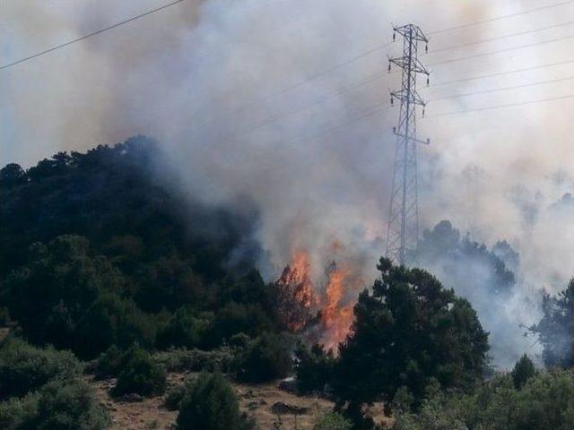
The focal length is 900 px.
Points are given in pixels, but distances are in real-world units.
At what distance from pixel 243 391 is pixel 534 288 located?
33789 millimetres

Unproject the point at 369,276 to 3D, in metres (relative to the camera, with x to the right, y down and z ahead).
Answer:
(6.33, 4.69, 69.00)

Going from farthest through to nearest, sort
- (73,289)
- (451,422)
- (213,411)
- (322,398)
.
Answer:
(73,289) > (322,398) > (213,411) > (451,422)

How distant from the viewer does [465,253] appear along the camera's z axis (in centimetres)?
7038

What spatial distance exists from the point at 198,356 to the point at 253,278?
15.3 metres

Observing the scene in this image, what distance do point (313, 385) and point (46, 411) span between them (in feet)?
42.8

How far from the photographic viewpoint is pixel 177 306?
70.9 meters

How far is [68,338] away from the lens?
195ft

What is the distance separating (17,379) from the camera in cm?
4897

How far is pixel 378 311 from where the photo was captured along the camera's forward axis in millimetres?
40688

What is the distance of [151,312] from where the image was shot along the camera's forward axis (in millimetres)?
70062

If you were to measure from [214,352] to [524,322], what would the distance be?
22254mm

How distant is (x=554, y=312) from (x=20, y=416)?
2660cm

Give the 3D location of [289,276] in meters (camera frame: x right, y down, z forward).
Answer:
(0.17, 4.69, 69.06)

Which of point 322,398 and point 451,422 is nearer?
point 451,422

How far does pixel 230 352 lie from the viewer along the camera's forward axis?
55.2 meters

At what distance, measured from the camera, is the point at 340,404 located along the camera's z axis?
38.5 m

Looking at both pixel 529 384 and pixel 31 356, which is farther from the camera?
pixel 31 356

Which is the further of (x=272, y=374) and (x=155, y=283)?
(x=155, y=283)

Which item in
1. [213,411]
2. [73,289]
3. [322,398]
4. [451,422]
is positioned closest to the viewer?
[451,422]

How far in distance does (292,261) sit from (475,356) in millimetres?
33225

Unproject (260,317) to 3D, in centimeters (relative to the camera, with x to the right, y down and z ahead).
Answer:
(-182, 707, 6231)

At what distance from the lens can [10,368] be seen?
49.4 metres
